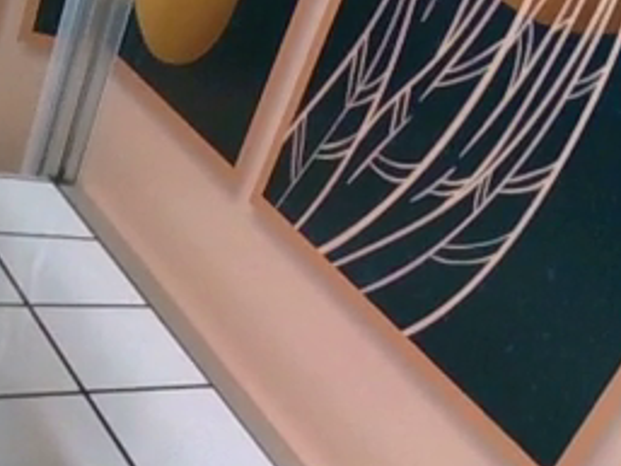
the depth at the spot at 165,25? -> 82.1 centimetres.
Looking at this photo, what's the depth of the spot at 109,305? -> 70.8 centimetres.
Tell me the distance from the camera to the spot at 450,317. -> 56.2 centimetres.
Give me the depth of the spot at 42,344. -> 63.2 centimetres.
